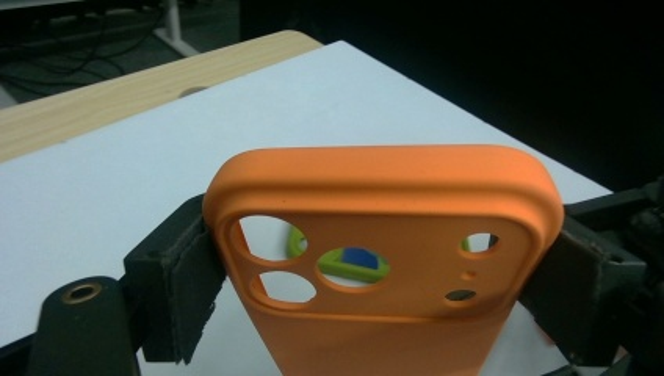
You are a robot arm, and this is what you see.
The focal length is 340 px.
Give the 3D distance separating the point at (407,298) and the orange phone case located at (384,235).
0.9 inches
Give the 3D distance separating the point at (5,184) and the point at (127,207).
3.5 inches
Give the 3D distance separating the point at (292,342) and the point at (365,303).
1.2 inches
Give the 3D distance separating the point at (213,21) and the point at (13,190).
79.5 inches
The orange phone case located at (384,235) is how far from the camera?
2.6 inches
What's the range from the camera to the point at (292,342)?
3.9 inches
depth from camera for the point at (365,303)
3.3 inches
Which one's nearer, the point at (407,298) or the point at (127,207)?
the point at (407,298)
